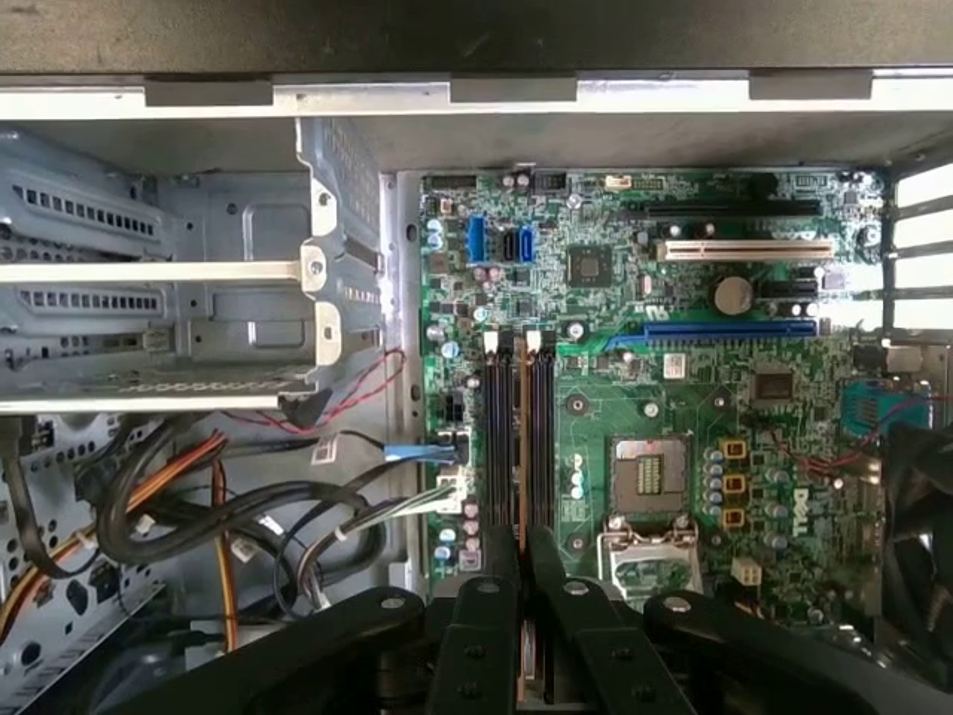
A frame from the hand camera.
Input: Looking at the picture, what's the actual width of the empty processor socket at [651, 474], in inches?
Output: 1.6 inches
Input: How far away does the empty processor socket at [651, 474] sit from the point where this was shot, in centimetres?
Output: 31.1 centimetres
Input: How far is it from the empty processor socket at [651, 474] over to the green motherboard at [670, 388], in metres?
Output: 0.047 metres
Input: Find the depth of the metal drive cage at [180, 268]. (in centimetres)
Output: 16.4 centimetres
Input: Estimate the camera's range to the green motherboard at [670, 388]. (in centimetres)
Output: 30.9 centimetres
